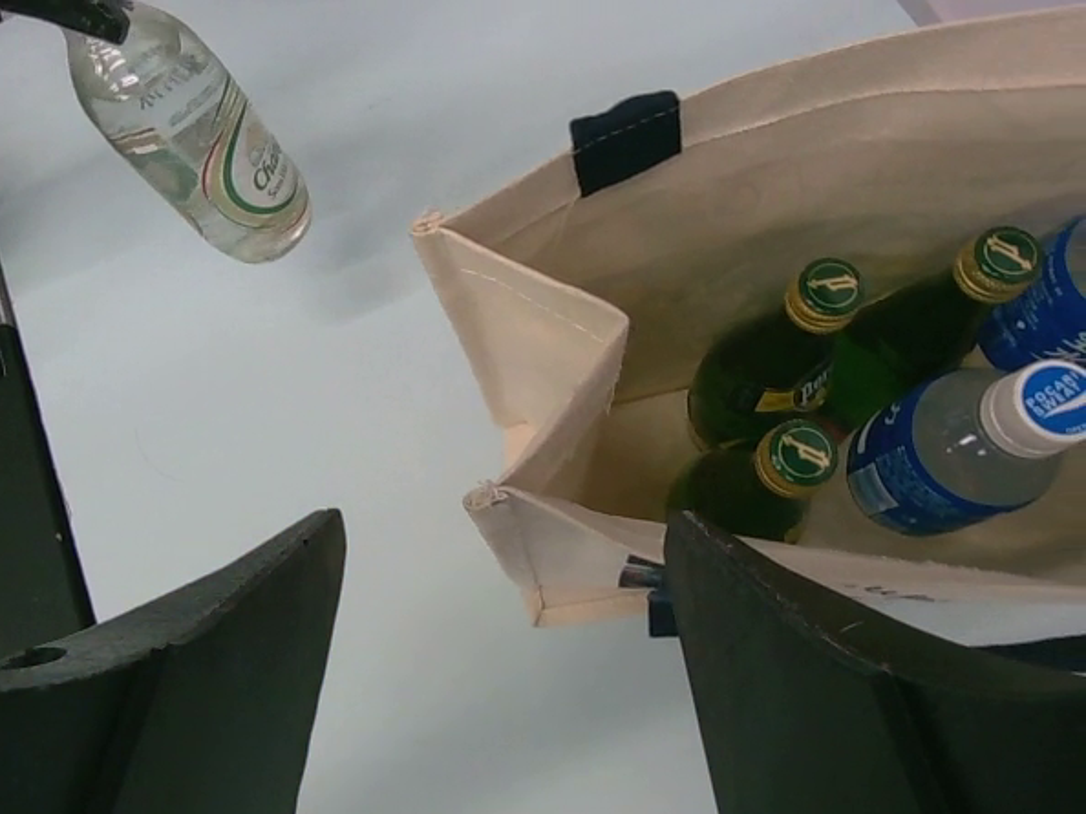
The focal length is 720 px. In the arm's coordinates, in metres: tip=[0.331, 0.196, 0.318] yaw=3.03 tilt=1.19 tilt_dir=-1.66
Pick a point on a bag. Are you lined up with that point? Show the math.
Bag: pixel (620, 211)
Where the gripper would land if it went straight down: (539, 618)
Offset right in the image ≈ 0.037 m
Offset up in the image ≈ 0.134 m
Image right, in the arm's axes = (cos(yaw), sin(yaw)) = (cos(3.03), sin(3.03)) = (-0.994, 0.111)
Image up, in the arm's axes = (-sin(yaw), cos(yaw)) = (-0.111, -0.994)
Move = offset right · image right + offset up · image up = 0.037 · (-0.994, 0.111) + 0.134 · (-0.111, -0.994) = (-0.052, -0.129) m
Goal = tip + move = (0.331, 0.196) + (-0.052, -0.129) = (0.279, 0.067) m
Distance to move = √((-0.052)² + (-0.129)²) = 0.139 m
Lined up (within 0.02 m)? 0.139 ≥ 0.02, so no
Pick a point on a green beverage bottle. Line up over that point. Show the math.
Green beverage bottle: pixel (754, 492)
Where the gripper would land if it went straight down: (539, 618)
Offset right in the image ≈ 0.092 m
Offset up in the image ≈ 0.040 m
Image right, in the arm's axes = (cos(yaw), sin(yaw)) = (cos(3.03), sin(3.03)) = (-0.994, 0.111)
Image up, in the arm's axes = (-sin(yaw), cos(yaw)) = (-0.111, -0.994)
Move = offset right · image right + offset up · image up = 0.092 · (-0.994, 0.111) + 0.040 · (-0.111, -0.994) = (-0.096, -0.030) m
Goal = tip + move = (0.331, 0.196) + (-0.096, -0.030) = (0.235, 0.166) m
Distance to move = √((-0.096)² + (-0.030)²) = 0.101 m
Lined up before moving (within 0.02 m)? 0.101 ≥ 0.02, so no
